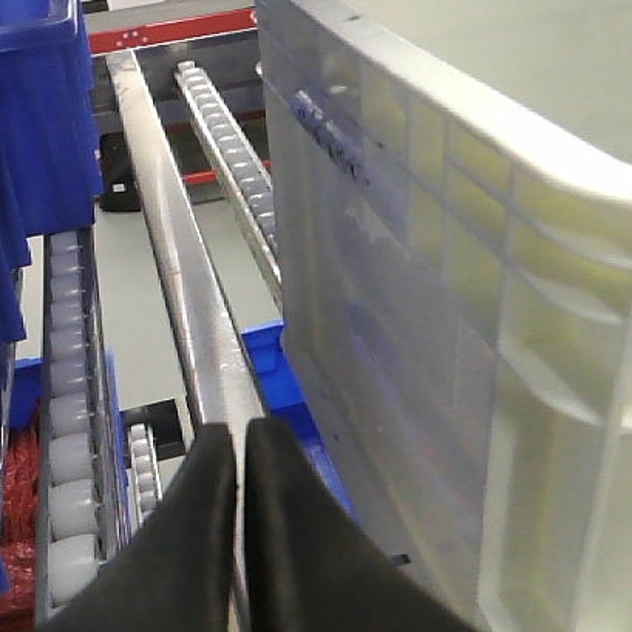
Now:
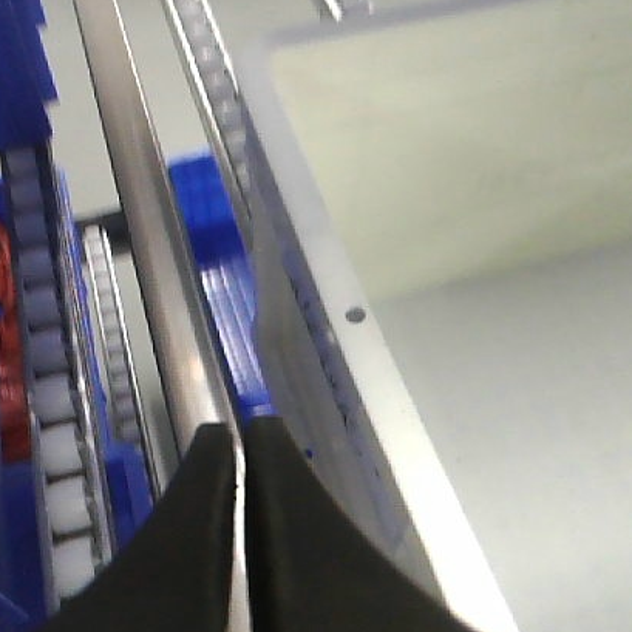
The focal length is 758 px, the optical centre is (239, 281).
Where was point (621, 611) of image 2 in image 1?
out of view
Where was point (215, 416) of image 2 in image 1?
[240, 414]
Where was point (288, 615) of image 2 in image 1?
on the gripper
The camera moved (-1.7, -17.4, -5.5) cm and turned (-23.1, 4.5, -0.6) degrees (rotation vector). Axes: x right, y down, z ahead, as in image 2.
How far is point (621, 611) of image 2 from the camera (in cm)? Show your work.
Same point in image 1: out of view, so can't triangulate
Depth by eye ≈ 38.1 cm
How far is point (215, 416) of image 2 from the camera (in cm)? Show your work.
Same point in image 1: (240, 414)
Lens distortion: small
With the camera's turn undone = (240, 414) rotated by (23.1, -4.5, 0.6) degrees = (179, 103)
Disparity in y = 103 - 416 = -313 px
Pixels from centre = 103 - 281 = -178 px
Depth = (focal length * move down - pixels from centre * move ahead) / disparity = (758 * (-17.4) - (-178) * (-5.5)) / (-313) = (-13189.2 - 979) / (-313) = -14168.2 / (-313) = 45.3 cm
